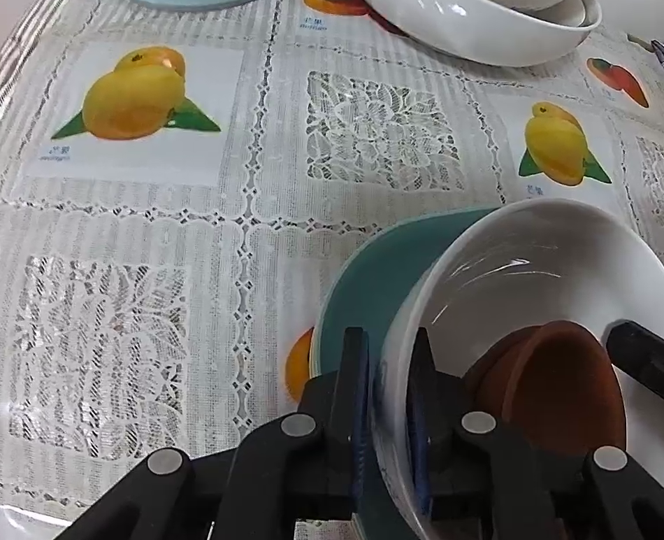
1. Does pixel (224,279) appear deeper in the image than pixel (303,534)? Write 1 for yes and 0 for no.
1
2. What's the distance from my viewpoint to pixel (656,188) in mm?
Depth: 251 mm.
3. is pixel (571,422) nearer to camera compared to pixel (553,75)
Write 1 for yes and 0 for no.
1
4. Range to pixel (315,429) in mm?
Roughly 81 mm from the viewpoint.
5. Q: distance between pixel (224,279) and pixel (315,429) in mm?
Close to 99 mm.
